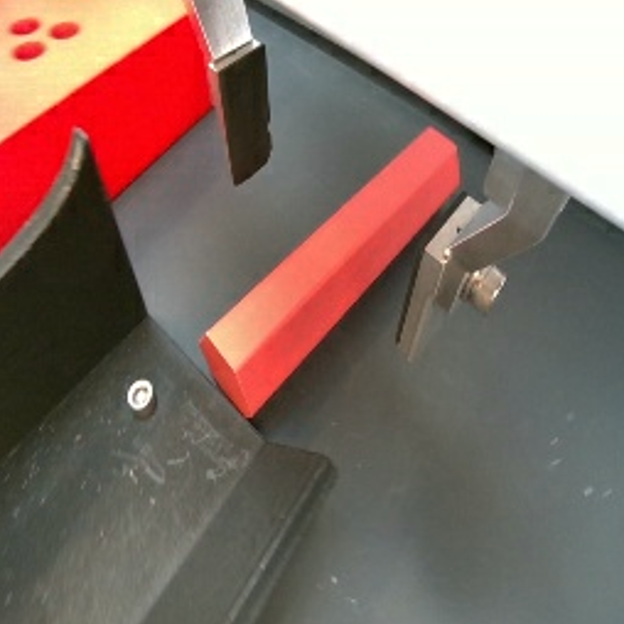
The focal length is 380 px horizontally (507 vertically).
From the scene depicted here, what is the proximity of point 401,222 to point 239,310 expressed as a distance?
0.085 metres

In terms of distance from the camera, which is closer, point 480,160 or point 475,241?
point 475,241

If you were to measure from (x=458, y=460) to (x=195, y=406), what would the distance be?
0.107m

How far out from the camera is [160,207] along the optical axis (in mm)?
210

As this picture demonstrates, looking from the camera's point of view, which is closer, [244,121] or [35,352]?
[35,352]

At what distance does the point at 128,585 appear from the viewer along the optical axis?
12.1cm

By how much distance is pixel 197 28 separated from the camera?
0.133 metres

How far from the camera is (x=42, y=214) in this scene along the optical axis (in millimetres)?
116

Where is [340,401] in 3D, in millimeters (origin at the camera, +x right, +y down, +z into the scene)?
(12, 29, 164)

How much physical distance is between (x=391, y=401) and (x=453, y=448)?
0.028 meters

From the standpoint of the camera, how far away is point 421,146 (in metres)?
0.201

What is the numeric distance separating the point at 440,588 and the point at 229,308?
122mm

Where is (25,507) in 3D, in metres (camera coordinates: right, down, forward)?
(-0.099, 0.051, 0.130)

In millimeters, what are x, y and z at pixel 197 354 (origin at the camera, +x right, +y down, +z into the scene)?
(-51, 14, 169)

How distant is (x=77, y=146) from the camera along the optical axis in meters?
0.115

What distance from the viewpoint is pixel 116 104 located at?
0.624 feet

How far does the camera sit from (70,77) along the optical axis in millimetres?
174

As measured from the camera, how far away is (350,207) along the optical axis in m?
0.175

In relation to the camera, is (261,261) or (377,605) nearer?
(377,605)

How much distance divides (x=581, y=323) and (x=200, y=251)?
0.193 m

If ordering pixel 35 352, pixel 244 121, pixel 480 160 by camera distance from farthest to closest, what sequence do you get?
pixel 480 160 → pixel 244 121 → pixel 35 352

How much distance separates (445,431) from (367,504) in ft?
0.138

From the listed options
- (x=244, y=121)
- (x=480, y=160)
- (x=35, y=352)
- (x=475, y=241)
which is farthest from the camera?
(x=480, y=160)
